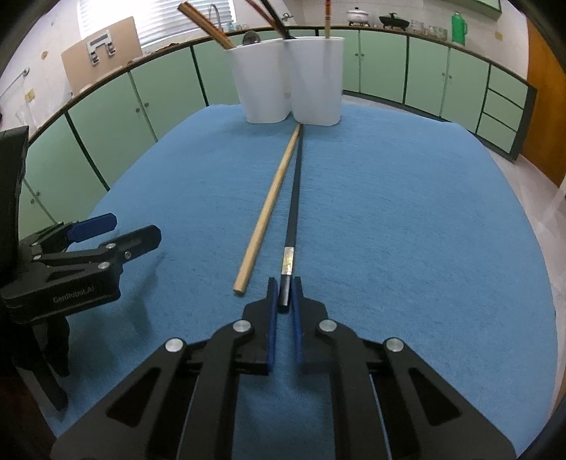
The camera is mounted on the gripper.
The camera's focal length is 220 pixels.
Which of pixel 429,291 or pixel 307,330 is the shorter distance from the camera? Return JSON.
=> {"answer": "pixel 307,330"}
Quick sanity check: pixel 452,282 more than 200 millimetres out from the camera? Return JSON.
=> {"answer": false}
Taking depth into account, what's the distance between pixel 315,289 and pixel 289,49, in millimeters? Return JSON.
=> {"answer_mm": 253}
distance from camera to pixel 225,242, in millimeters? Return JSON.
=> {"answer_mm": 161}
Tell me if pixel 289,49 is farther away than pixel 315,289. Return JSON.
=> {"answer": true}
